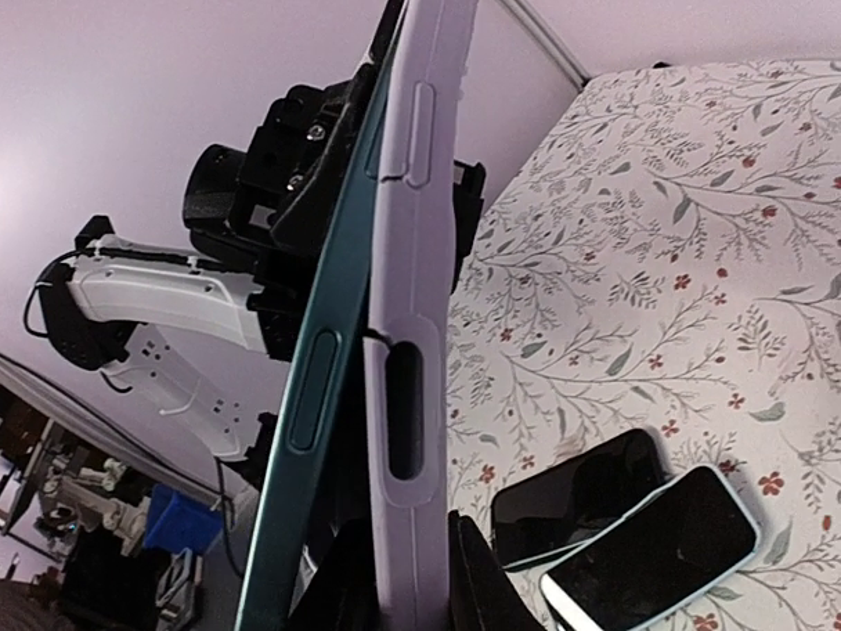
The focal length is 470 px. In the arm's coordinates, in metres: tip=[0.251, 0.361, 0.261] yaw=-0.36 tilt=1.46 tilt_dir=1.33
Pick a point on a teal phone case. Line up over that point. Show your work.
Teal phone case: at (335, 318)
Going straight down, the gripper lands at: (709, 623)
Gap right in the picture ≈ 0.031 m (as if seen from straight overhead; perspective puts the point's pixel left of the landing spot)
Gap up in the picture ≈ 0.009 m
Picture right, in the arm's axes = (cos(yaw), sin(yaw)) = (cos(-0.36), sin(-0.36)) = (0.936, -0.352)
Picture up, in the arm's axes = (-sin(yaw), cos(yaw)) = (0.352, 0.936)
Move = gap right · picture right + gap up · picture up = 0.031 · (0.936, -0.352) + 0.009 · (0.352, 0.936) = (0.032, -0.002) m
New position = tip + move = (0.251, 0.361) + (0.032, -0.002) = (0.283, 0.359) m
Length of the move = √(0.032² + (-0.002)²) = 0.032 m
Already lined up (within 0.02 m)? 0.032 ≥ 0.02, so no
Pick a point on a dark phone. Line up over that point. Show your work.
Dark phone: at (689, 537)
Going straight down, the gripper lands at: (709, 623)
Gap right in the picture ≈ 0.009 m (as if seen from straight overhead; perspective puts the point's pixel left of the landing spot)
Gap up in the picture ≈ 0.055 m
Picture right, in the arm's axes = (cos(yaw), sin(yaw)) = (cos(-0.36), sin(-0.36)) = (0.936, -0.352)
Picture up, in the arm's axes = (-sin(yaw), cos(yaw)) = (0.352, 0.936)
Move = gap right · picture right + gap up · picture up = 0.009 · (0.936, -0.352) + 0.055 · (0.352, 0.936) = (0.028, 0.048) m
New position = tip + move = (0.251, 0.361) + (0.028, 0.048) = (0.279, 0.409) m
Length of the move = √(0.028² + 0.048²) = 0.056 m
Already lined up (within 0.02 m)? 0.056 ≥ 0.02, so no
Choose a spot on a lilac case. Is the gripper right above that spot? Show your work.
Lilac case: at (412, 270)
Going straight down, the gripper lands at: (709, 623)
Gap right in the picture ≈ 0.046 m (as if seen from straight overhead; perspective puts the point's pixel left of the landing spot)
Gap up in the picture ≈ 0.008 m
Picture right, in the arm's axes = (cos(yaw), sin(yaw)) = (cos(-0.36), sin(-0.36)) = (0.936, -0.352)
Picture up, in the arm's axes = (-sin(yaw), cos(yaw)) = (0.352, 0.936)
Move = gap right · picture right + gap up · picture up = 0.046 · (0.936, -0.352) + 0.008 · (0.352, 0.936) = (0.046, -0.009) m
New position = tip + move = (0.251, 0.361) + (0.046, -0.009) = (0.297, 0.352) m
Length of the move = √(0.046² + (-0.009)²) = 0.047 m
Lined up (within 0.02 m)? 0.047 ≥ 0.02, so no
